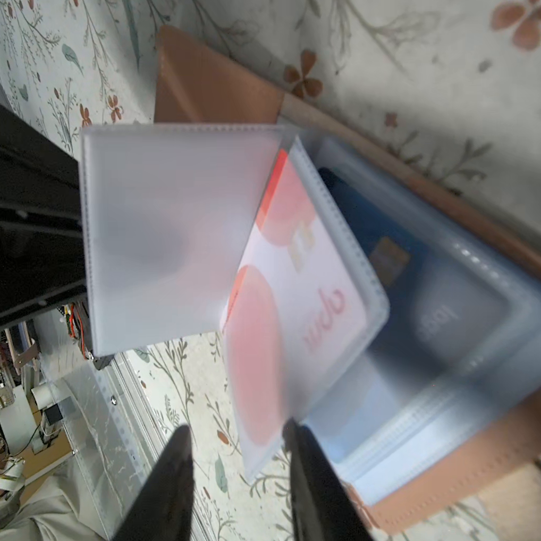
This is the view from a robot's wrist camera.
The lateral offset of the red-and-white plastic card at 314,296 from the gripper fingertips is 0.6 inches right.
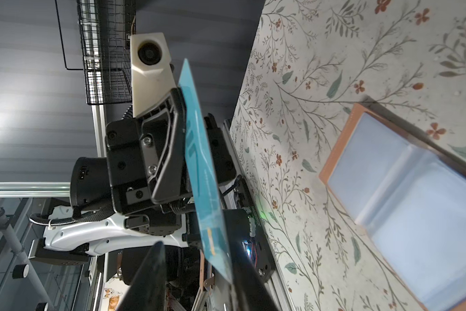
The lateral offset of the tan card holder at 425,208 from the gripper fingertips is 7.0 inches right.
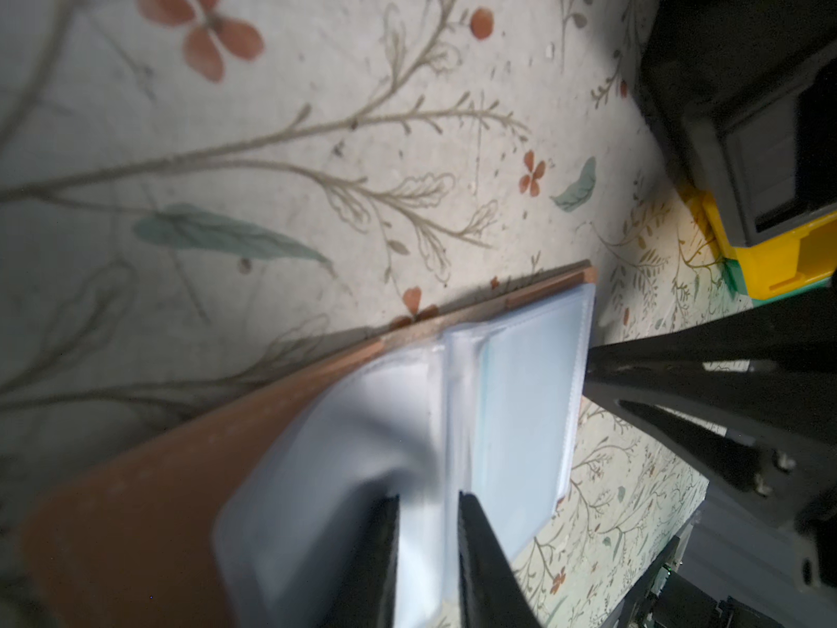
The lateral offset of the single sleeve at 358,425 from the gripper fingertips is 0.6 inches left.
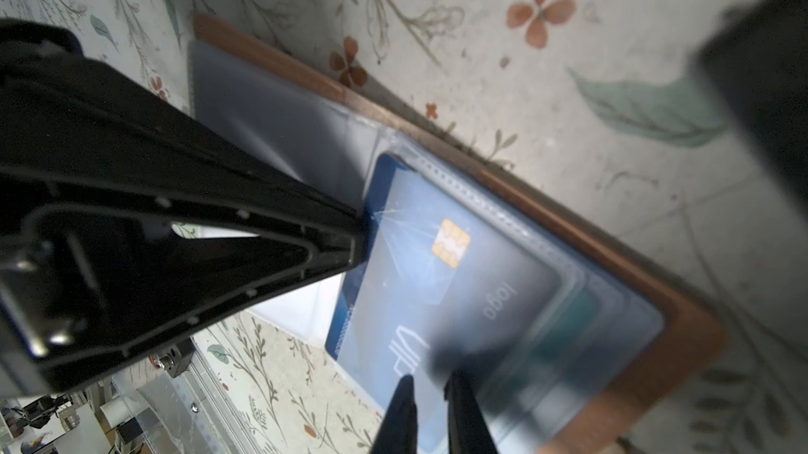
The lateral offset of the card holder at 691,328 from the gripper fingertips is 2.0 inches right.
